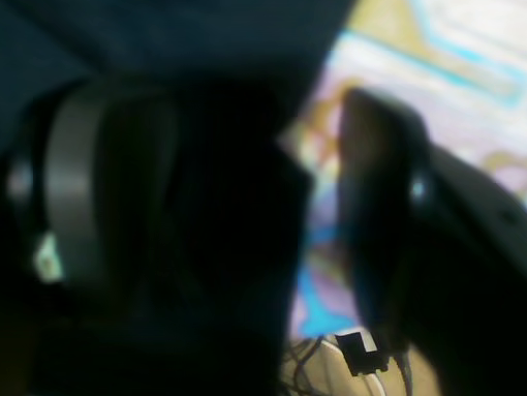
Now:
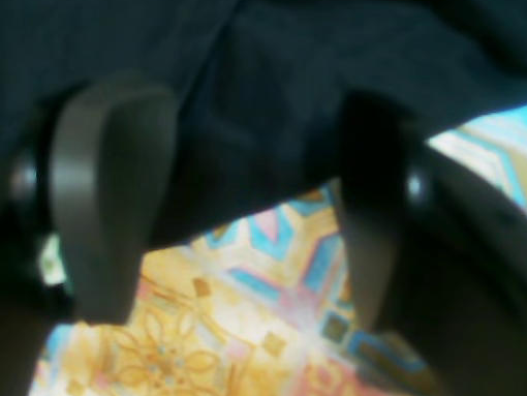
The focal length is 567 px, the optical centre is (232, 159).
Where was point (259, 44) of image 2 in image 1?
out of view
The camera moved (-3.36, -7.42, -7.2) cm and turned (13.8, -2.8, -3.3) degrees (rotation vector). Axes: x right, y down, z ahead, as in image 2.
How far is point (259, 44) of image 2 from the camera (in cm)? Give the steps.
Match in image 1: out of view, so can't triangulate
Depth by eye ≈ 17.6 cm
